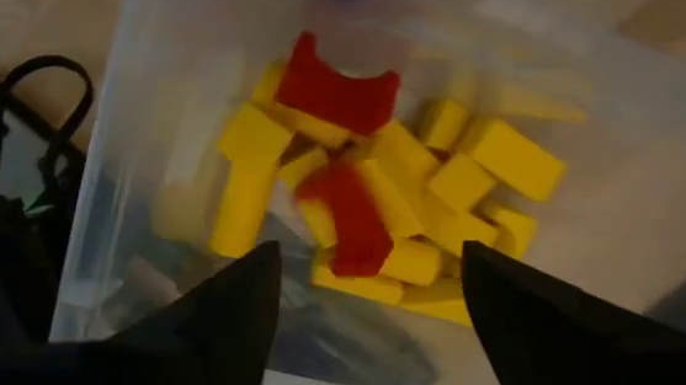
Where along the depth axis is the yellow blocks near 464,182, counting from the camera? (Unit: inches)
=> About 10 in
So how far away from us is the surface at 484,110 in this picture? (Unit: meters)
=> About 0.27 m
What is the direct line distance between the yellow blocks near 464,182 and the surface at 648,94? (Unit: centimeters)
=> About 15 cm
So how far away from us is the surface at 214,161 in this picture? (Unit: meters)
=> About 0.26 m
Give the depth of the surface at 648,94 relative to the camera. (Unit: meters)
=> About 0.28 m
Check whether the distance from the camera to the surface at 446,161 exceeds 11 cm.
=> Yes
